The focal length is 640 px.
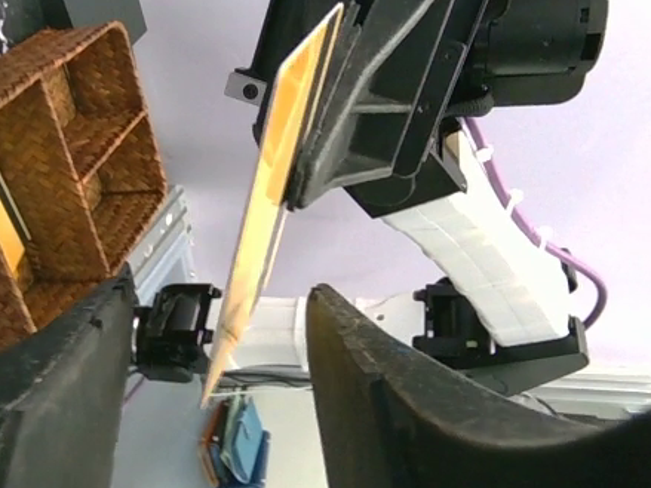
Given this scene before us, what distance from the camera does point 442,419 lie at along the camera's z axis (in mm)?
74

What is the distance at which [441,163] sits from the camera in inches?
13.71

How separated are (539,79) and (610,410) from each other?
2.368 feet

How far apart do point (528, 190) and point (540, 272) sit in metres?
0.359

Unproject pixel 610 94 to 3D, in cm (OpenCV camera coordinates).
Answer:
(29.9, -16.1, 72.6)

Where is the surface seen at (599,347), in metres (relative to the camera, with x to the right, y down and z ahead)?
(0.348, 0.132, 0.893)

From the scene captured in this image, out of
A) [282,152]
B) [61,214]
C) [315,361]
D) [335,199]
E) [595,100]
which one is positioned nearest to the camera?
[315,361]

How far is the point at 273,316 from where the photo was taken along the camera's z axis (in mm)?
571

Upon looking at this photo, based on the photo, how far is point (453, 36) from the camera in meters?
0.231

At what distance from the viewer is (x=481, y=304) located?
46.6 centimetres

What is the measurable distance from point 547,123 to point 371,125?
1.892 feet

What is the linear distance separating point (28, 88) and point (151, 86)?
36.8 centimetres

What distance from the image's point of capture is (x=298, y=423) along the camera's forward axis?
45.41 inches

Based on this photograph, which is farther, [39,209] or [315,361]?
[39,209]

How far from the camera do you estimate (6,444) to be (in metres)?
0.063

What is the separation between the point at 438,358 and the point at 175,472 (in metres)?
0.494

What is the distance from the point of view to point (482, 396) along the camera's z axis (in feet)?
0.285

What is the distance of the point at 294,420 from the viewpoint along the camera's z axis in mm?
1155

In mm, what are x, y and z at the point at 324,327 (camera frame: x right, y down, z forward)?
(-1, 16, 124)

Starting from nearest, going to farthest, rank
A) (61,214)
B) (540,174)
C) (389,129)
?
1. (389,129)
2. (61,214)
3. (540,174)

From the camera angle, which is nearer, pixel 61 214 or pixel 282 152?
pixel 282 152

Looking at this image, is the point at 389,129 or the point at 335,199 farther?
the point at 335,199

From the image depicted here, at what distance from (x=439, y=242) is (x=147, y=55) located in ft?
1.726
